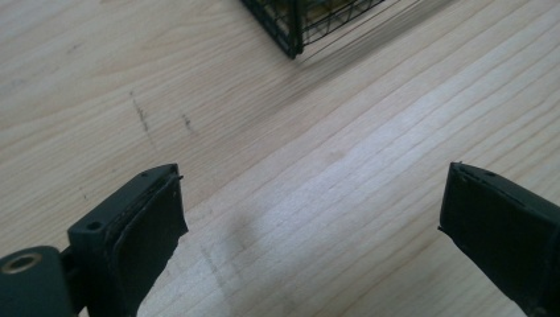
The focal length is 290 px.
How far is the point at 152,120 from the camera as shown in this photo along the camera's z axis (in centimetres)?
15.7

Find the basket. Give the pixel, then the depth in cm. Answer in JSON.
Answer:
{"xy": [297, 25], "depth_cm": 13.0}

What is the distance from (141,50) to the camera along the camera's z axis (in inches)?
6.91

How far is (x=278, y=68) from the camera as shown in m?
0.159

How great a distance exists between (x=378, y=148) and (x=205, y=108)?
0.092 meters

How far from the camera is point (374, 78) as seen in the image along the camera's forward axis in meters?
0.149

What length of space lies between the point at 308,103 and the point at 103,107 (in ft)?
0.386

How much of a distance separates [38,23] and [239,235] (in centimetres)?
20.5

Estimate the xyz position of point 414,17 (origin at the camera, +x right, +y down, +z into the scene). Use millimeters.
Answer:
(74, -78, 158)

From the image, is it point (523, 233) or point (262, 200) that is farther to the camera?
point (262, 200)

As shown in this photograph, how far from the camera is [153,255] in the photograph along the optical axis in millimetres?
76

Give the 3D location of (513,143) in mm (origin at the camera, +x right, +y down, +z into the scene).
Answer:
(106, -7, 129)

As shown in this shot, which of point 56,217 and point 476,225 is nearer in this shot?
point 476,225

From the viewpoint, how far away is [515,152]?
128mm

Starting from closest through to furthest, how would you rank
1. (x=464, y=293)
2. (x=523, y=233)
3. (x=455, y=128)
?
(x=523, y=233) → (x=464, y=293) → (x=455, y=128)

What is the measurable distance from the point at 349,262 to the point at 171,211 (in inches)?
3.02

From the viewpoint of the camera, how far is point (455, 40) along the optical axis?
0.150m

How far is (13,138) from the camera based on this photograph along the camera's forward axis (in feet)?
0.541
